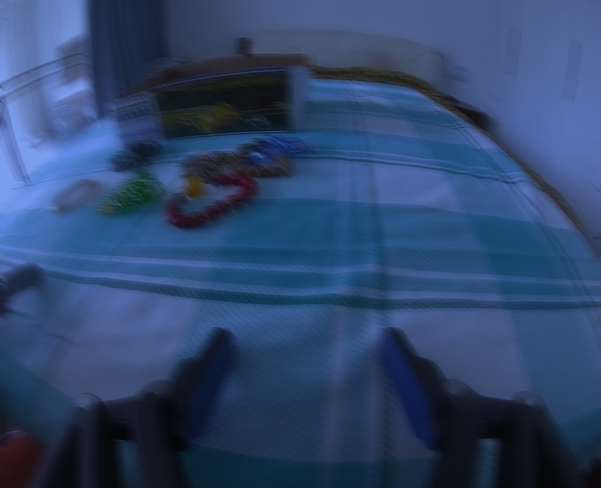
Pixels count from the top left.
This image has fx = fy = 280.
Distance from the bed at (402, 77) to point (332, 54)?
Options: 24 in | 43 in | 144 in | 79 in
24 in
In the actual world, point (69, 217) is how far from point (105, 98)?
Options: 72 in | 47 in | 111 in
72 in
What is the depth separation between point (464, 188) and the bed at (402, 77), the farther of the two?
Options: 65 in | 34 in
65 in
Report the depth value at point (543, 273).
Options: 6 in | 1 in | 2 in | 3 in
6 in
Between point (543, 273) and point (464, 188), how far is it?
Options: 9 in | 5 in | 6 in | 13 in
5 in
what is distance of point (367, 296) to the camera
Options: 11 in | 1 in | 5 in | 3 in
5 in
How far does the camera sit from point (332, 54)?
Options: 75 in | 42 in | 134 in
75 in
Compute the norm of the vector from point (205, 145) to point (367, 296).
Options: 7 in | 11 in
11 in
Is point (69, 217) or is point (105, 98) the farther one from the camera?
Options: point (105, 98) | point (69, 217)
point (105, 98)
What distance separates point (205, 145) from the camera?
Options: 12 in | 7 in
12 in
